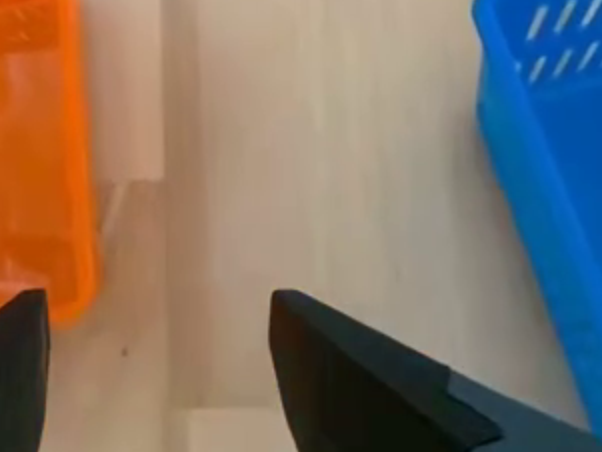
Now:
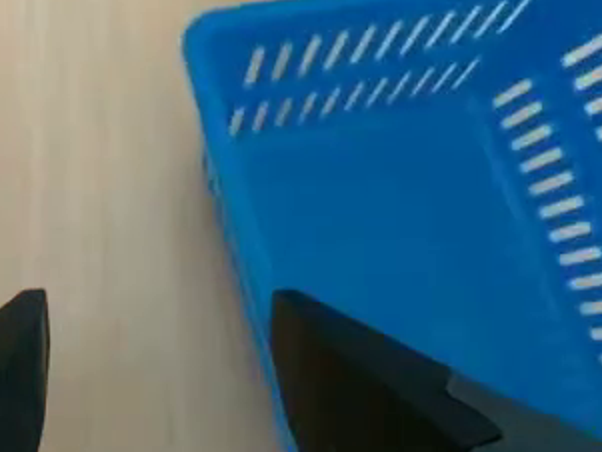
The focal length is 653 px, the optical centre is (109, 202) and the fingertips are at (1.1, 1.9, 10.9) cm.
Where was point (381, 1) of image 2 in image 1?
out of view
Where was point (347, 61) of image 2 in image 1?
out of view
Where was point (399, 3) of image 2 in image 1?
out of view
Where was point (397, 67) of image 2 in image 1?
out of view
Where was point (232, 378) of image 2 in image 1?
[511, 296]
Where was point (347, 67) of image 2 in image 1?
out of view
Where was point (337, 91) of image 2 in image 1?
out of view
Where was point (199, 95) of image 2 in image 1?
[488, 52]
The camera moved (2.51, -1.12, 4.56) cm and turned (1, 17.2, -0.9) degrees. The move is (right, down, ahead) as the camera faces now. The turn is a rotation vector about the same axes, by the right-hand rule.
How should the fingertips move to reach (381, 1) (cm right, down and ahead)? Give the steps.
Same point in image 1: out of view, so can't triangulate
Estimated depth ≈ 14.8 cm
Right of the camera = (x − centre x) × depth / focal length = (381 − 109) × 14.8 / 653 = 6.2 cm
Down from the camera = (y − centre y) × depth / focal length = (1 − 202) × 14.8 / 653 = -4.6 cm
From the fingertips = (right, down, depth) − fingertips = (6.2, -4.6, 14.8) − (1.1, 1.9, 10.9) = (5.1, -6.5, 3.9) cm
Is that point where the fingertips would close? no
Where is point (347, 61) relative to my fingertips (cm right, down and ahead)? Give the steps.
Same point in image 1: out of view, so can't triangulate
Estimated depth ≈ 16.6 cm
Right of the camera = (x − centre x) × depth / focal length = (347 − 109) × 16.6 / 653 = 6.1 cm
Down from the camera = (y − centre y) × depth / focal length = (61 − 202) × 16.6 / 653 = -3.6 cm
From the fingertips = (right, down, depth) − fingertips = (6.1, -3.6, 16.6) − (1.1, 1.9, 10.9) = (5.0, -5.5, 5.7) cm
Is that point where the fingertips would close? no
